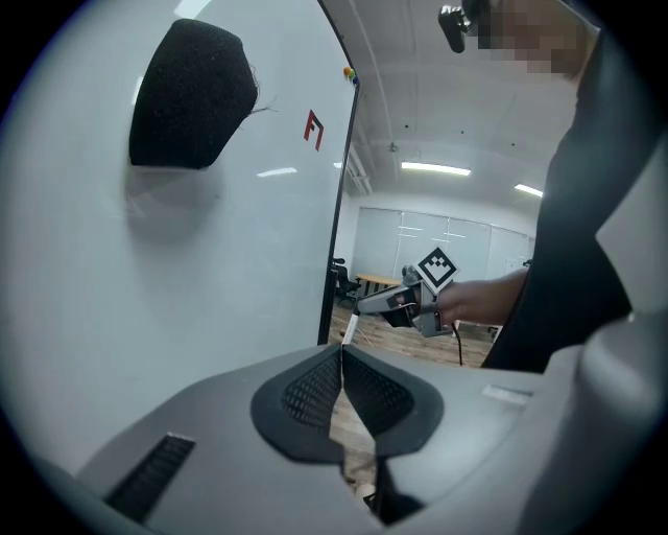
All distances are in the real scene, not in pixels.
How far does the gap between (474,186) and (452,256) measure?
188.7 cm

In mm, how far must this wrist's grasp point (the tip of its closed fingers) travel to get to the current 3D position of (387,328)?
2943

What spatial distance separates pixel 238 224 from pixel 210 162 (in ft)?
0.224

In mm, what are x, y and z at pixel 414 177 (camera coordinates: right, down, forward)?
(1953, -2203, 3344)

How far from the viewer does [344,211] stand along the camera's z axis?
3.718 metres

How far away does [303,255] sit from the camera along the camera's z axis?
10.41 inches

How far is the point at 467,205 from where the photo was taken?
300.7 centimetres

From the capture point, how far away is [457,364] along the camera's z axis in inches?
69.48

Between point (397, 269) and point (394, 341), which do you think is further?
point (397, 269)

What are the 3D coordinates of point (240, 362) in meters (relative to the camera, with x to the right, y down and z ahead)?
(-0.117, 0.118, 0.160)

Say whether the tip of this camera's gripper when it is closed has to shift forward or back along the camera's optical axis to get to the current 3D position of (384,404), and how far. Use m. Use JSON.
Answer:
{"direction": "back", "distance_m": 0.047}

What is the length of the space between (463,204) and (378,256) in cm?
250.4

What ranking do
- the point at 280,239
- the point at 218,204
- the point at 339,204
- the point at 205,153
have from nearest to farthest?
the point at 205,153 → the point at 218,204 → the point at 280,239 → the point at 339,204

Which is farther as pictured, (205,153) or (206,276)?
(206,276)

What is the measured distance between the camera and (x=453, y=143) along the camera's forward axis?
2.263 meters

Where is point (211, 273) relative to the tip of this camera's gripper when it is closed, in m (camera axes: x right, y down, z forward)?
(-0.120, -0.047, 0.011)

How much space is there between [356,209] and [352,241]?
0.848 metres

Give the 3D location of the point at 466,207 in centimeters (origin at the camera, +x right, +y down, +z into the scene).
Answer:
(313.2, -142.0, 302.2)

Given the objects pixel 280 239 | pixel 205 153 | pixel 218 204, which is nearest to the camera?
pixel 205 153

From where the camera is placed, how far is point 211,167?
0.099 metres

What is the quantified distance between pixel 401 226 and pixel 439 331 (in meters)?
3.734

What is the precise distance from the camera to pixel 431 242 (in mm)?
3354

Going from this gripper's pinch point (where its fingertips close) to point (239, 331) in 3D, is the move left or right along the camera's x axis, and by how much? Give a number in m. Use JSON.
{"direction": "left", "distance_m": 0.119}

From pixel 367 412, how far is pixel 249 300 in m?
0.161

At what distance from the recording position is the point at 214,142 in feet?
0.234

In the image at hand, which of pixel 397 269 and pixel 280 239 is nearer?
pixel 280 239

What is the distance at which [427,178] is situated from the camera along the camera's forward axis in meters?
3.251
